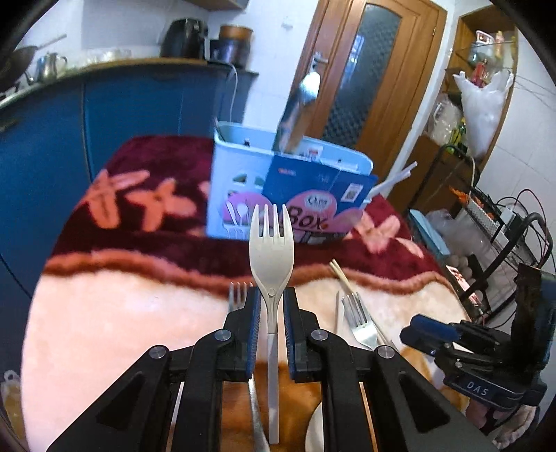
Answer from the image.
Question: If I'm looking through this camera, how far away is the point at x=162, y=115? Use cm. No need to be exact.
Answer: 65 centimeters

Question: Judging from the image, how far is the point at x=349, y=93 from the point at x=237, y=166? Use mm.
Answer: 1424 millimeters

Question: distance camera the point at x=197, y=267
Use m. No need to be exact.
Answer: 0.19 meters

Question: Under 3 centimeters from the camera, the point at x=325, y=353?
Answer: No

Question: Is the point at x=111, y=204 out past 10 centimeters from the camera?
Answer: Yes

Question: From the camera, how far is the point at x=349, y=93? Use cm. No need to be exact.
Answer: 113 centimeters

